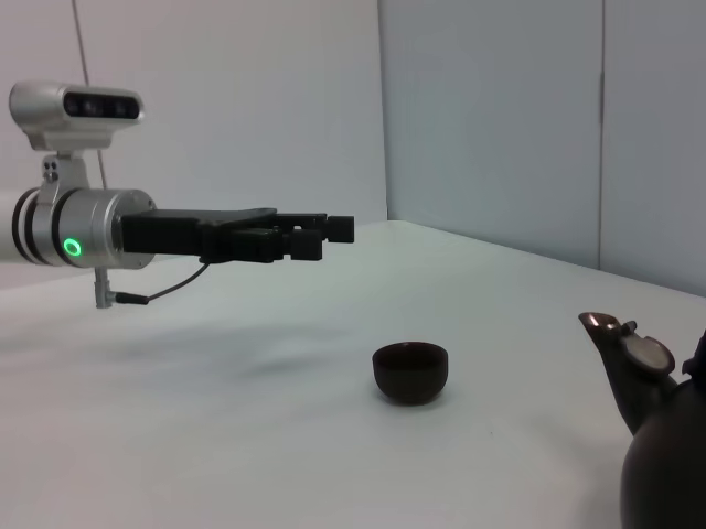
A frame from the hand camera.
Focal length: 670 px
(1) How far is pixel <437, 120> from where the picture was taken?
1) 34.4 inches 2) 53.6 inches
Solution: 1)
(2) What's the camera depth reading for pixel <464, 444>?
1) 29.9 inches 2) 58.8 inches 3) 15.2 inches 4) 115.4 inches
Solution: 3)
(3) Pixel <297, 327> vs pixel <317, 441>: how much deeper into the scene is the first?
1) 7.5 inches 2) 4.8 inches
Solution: 1)
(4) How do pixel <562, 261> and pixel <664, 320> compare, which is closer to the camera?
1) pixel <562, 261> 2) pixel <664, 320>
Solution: 2)
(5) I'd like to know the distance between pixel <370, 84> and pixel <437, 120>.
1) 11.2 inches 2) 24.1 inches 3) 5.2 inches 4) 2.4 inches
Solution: 3)
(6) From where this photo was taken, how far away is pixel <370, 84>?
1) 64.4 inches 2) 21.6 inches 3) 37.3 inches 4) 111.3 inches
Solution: 3)
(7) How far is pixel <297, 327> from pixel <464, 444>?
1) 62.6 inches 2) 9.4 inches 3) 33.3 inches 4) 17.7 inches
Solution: 2)
